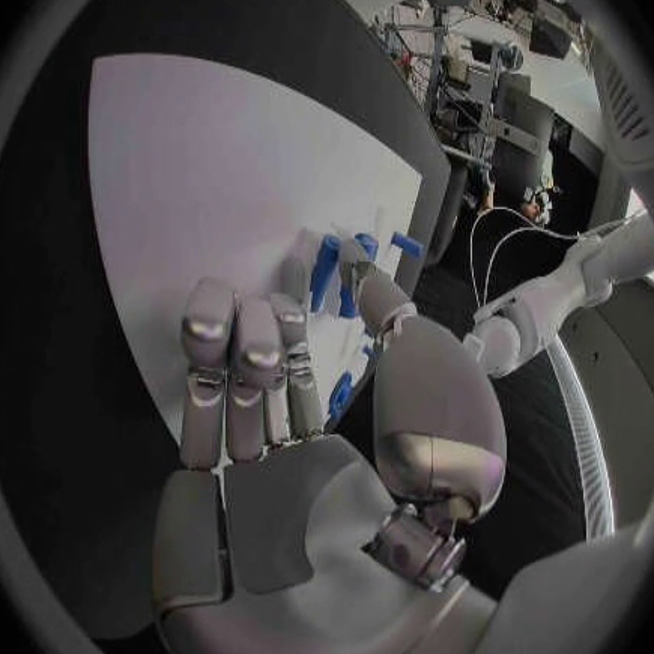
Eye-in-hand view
**How much farther away does the spot at pixel (385, 169) sit than the spot at pixel (314, 230), in millimeters? Roughly is fine.**
About 41 mm.

**Find the depth of the spot at pixel (376, 133). (Unit: millimeters) Roughly is fine.**
About 145 mm.

**Am I right that the spot at pixel (158, 384) is closer to the camera than the spot at pixel (323, 305), or not? Return a boolean.**
True

**I want to know how far the spot at pixel (266, 280) is from the camera. (Unit: millimeters) Roughly is fine.**
About 122 mm.

**Along the viewing direction, how far away is the spot at pixel (462, 290), in millimeters? Roughly is fine.**
About 2092 mm.

